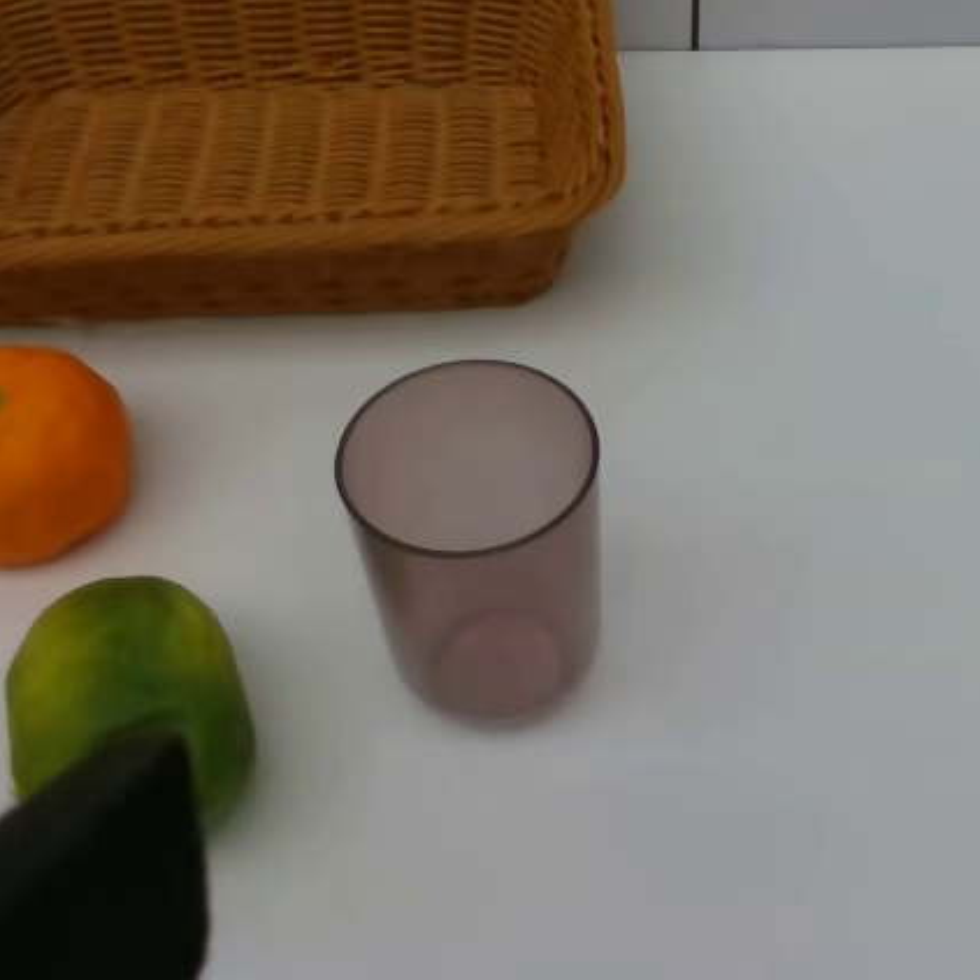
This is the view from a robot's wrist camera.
End to end, the translucent purple cup @ column 465, row 470 spans about 4.2 inches.
The translucent purple cup @ column 465, row 470 is roughly 2.6 inches across.
A straight line from the green citrus fruit @ column 124, row 656 to the tan basket @ column 335, row 121 would be 13.4 inches long.
